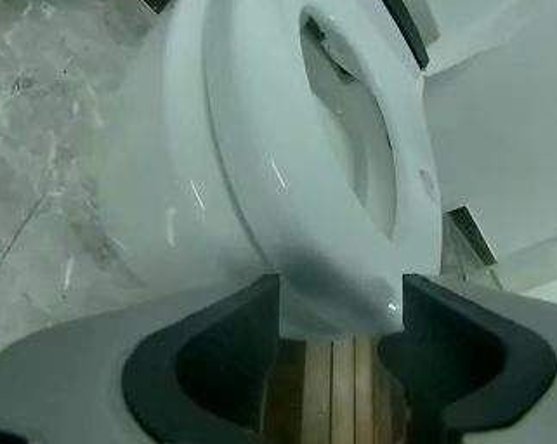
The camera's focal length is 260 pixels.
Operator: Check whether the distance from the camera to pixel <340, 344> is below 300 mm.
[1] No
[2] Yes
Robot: [1] No
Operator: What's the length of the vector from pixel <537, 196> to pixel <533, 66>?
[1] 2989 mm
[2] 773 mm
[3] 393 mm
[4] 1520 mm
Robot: [2] 773 mm
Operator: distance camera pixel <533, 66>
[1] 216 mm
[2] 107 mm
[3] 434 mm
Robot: [3] 434 mm
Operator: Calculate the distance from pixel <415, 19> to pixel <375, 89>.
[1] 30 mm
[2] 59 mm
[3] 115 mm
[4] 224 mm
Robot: [4] 224 mm
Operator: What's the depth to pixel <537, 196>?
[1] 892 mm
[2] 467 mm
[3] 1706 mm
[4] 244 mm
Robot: [1] 892 mm
